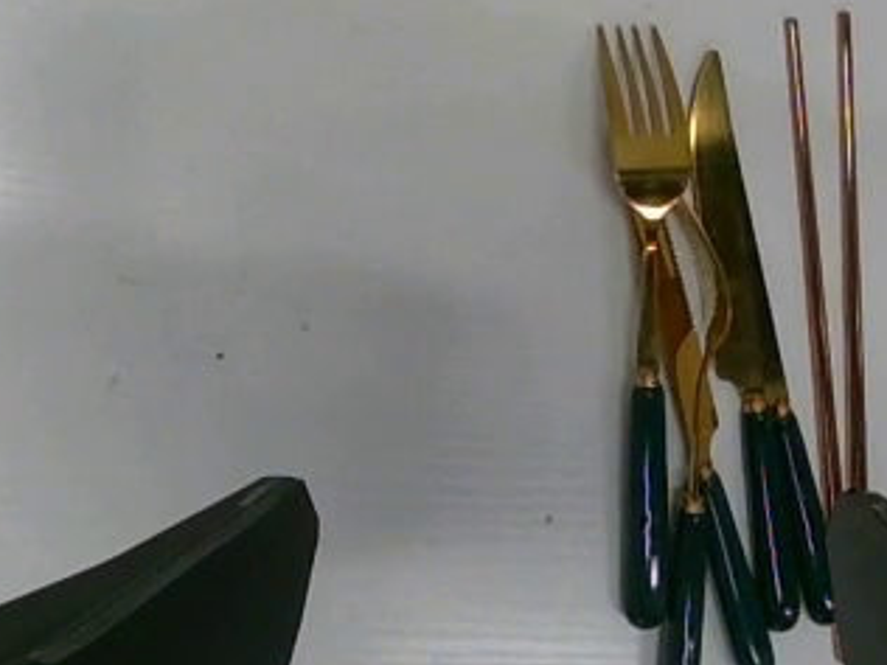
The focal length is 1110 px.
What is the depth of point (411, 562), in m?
0.328
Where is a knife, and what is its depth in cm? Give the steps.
Location: (778, 472)
Endpoints: (701, 64), (799, 602)
Size in pixels = sqrt((799 - 701)^2 + (602 - 64)^2) = 547 px
Actual size: about 18.6 cm
Depth = focal length * actual size / size in pixels = 1110 * 18.6 / 547 = 37.7 cm
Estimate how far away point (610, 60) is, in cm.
32.5
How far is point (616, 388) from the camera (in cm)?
34.9
